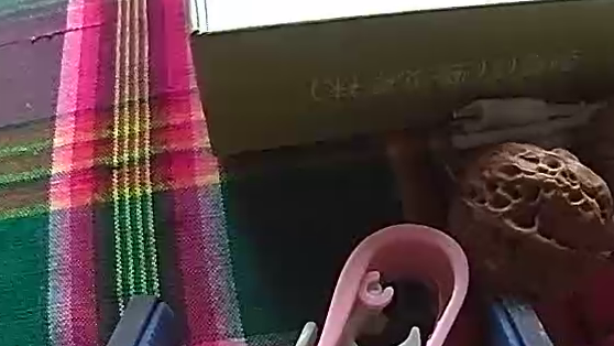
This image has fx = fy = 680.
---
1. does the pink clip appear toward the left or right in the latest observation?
right
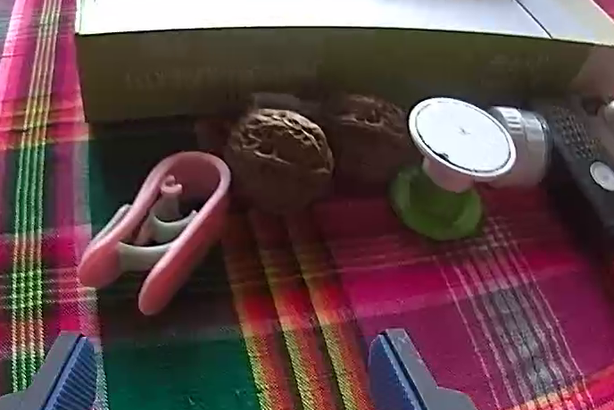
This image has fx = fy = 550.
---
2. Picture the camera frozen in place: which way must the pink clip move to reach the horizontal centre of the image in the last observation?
right
